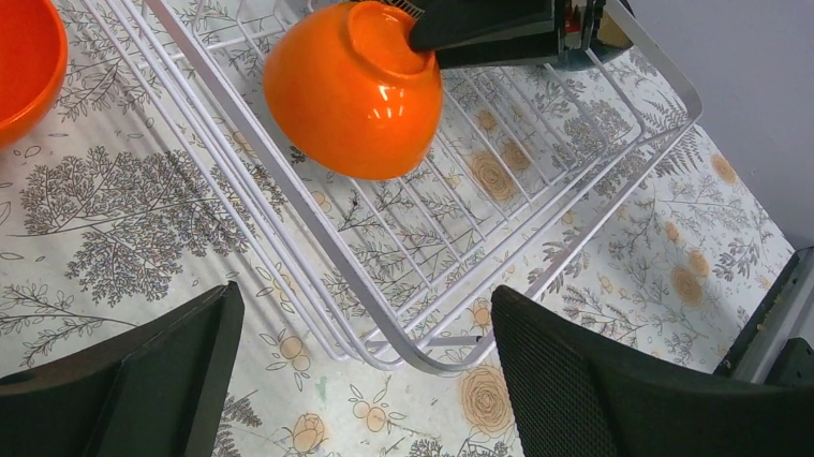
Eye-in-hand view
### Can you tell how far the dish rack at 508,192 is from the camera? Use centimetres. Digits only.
37.0

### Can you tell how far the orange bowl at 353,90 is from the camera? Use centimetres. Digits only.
24.1

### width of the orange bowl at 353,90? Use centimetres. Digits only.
9.5

